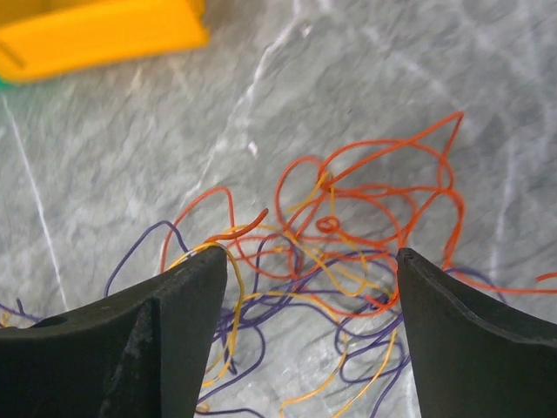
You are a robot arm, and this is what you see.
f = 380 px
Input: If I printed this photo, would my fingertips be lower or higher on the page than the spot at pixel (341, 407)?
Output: In the photo, the fingertips appear higher than the spot at pixel (341, 407).
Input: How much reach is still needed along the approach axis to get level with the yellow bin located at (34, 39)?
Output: 4.1 in along the approach axis.
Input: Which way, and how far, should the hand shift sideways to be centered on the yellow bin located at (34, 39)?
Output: Something like 5.5 in to the left.
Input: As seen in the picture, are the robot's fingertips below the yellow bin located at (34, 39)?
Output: Yes.
